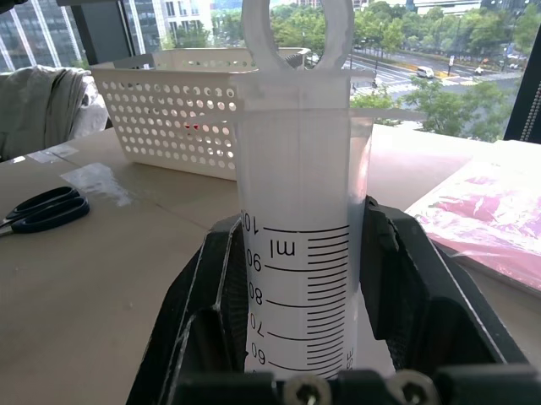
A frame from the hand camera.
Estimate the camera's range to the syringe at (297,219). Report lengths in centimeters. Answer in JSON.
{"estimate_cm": 7.7}
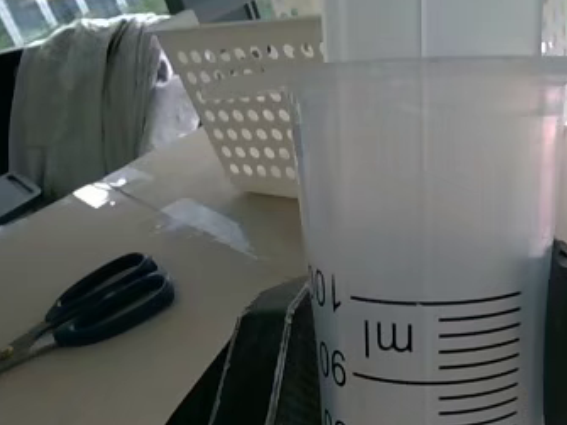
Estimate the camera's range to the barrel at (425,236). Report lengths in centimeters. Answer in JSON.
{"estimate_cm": 7.6}
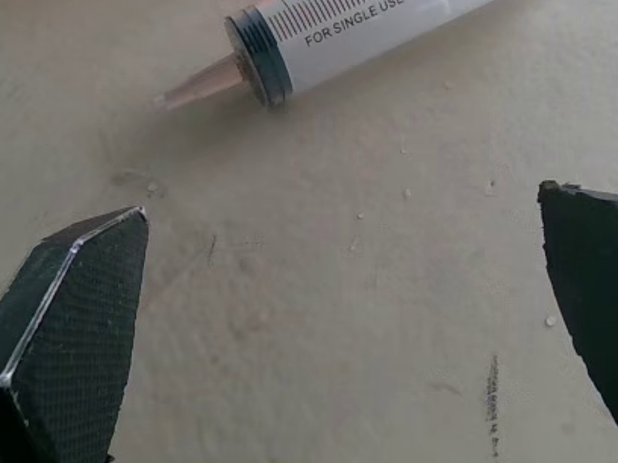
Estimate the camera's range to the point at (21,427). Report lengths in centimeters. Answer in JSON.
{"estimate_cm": 6.1}
